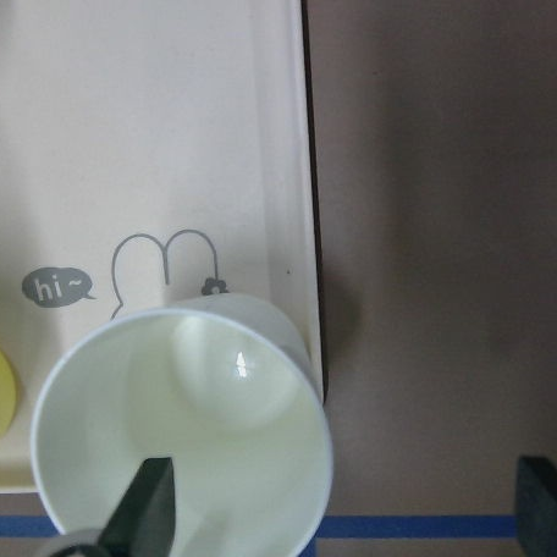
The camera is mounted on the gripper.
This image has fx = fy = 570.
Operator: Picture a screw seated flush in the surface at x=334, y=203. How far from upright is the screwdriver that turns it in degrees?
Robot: 0 degrees
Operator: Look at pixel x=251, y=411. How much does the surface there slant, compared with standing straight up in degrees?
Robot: 90 degrees
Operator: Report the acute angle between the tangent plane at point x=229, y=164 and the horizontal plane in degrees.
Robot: 1 degree
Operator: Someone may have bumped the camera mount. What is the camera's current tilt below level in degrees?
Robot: 80 degrees
